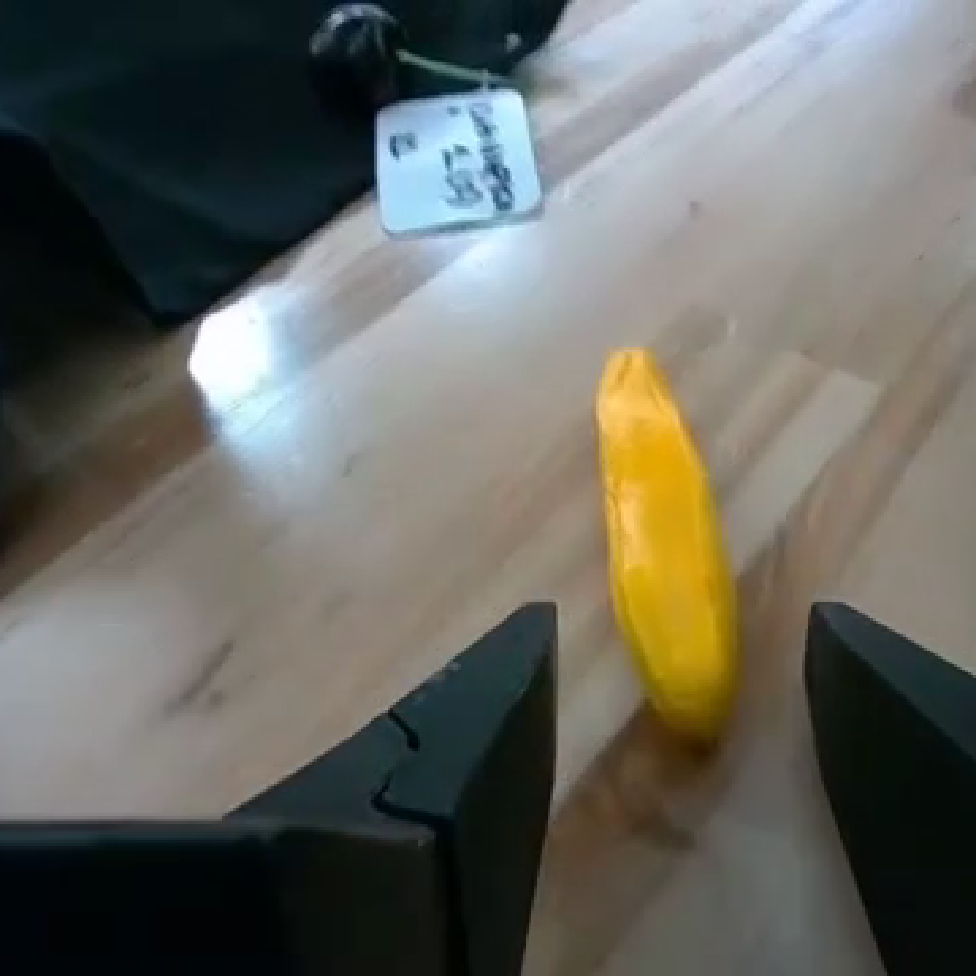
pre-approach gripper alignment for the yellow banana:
Left 0.1 in / up 0.3 in
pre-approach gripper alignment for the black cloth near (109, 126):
Left 5.1 in / up 2.6 in
